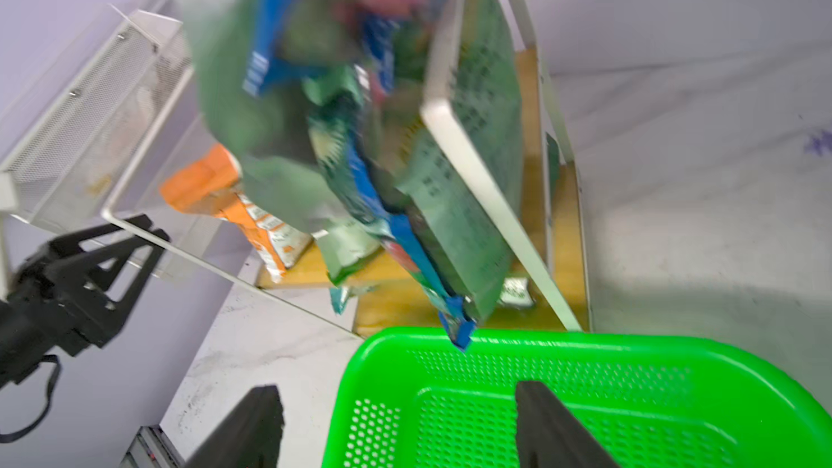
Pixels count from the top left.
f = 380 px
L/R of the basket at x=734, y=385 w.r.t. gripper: right
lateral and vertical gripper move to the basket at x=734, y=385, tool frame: right by 9.2 in / down by 5.6 in
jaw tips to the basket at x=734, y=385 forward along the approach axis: 4.5 in
